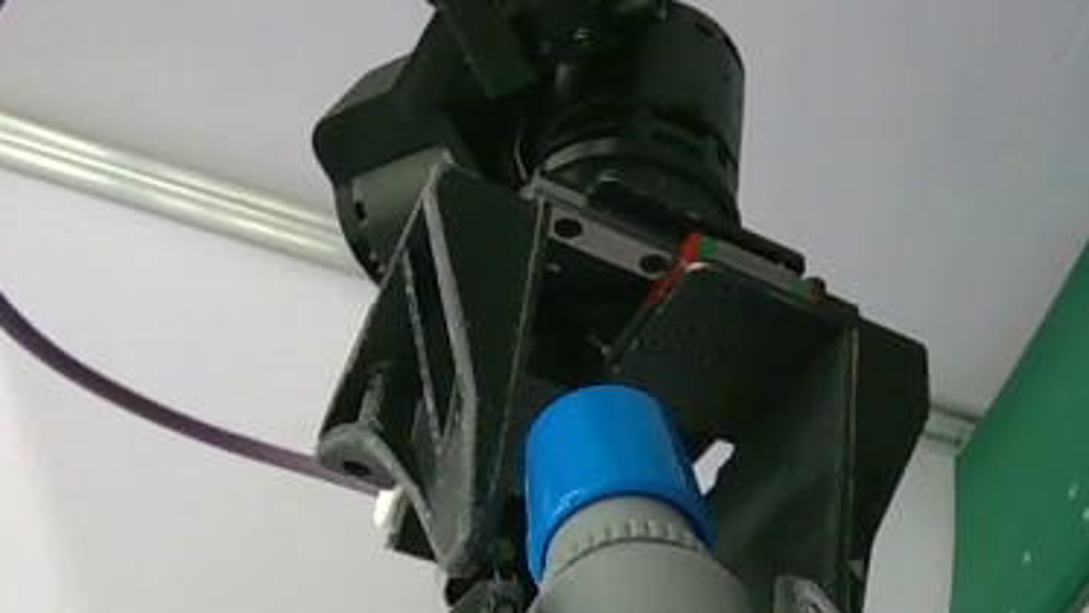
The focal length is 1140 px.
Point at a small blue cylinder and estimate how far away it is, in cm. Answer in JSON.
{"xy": [602, 445], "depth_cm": 17.0}
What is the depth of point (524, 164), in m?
0.323
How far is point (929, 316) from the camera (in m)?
0.809
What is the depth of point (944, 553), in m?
0.807
